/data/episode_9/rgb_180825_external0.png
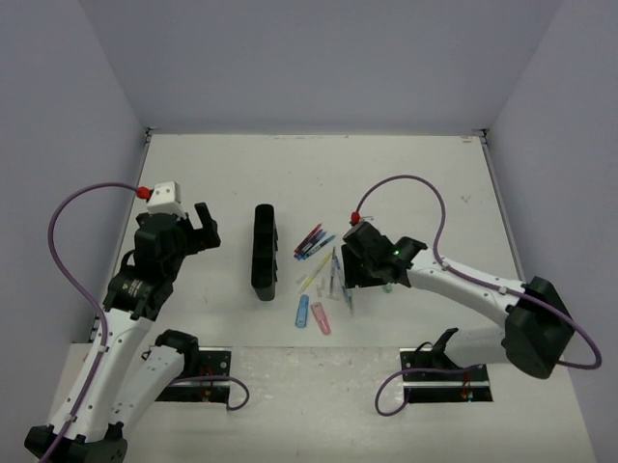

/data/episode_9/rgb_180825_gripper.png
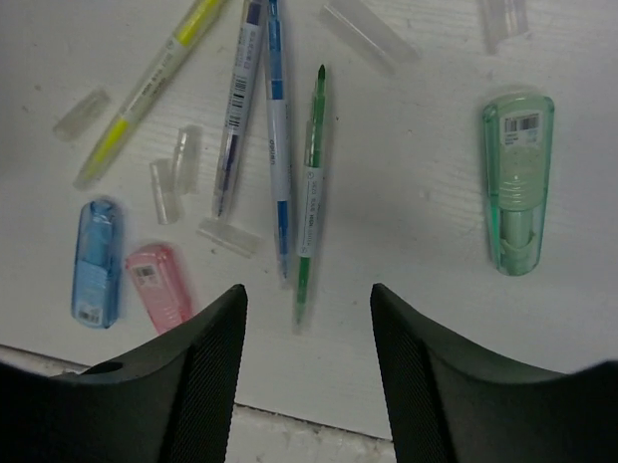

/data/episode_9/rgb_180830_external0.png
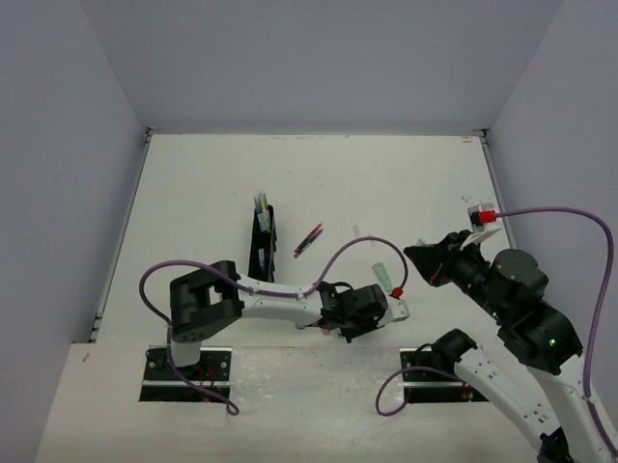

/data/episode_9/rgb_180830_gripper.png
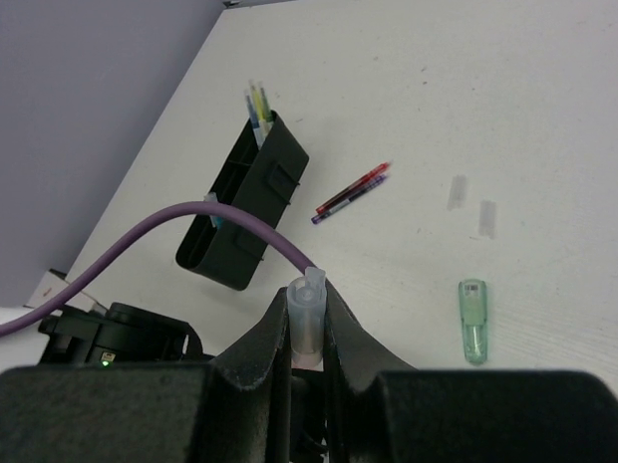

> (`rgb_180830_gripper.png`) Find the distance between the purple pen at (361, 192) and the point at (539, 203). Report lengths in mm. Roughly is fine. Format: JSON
{"answer_mm": 211}
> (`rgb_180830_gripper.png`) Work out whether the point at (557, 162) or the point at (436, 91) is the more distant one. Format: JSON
{"answer": "point at (436, 91)"}
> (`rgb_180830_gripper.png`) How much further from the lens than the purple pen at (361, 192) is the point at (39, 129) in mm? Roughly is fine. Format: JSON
{"answer_mm": 190}
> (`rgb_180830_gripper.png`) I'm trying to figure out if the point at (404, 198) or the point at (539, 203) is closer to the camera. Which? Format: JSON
{"answer": "point at (539, 203)"}
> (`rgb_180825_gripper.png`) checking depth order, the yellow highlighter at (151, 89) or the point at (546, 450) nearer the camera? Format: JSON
{"answer": "point at (546, 450)"}
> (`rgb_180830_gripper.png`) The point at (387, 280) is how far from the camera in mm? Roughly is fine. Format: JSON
{"answer_mm": 462}
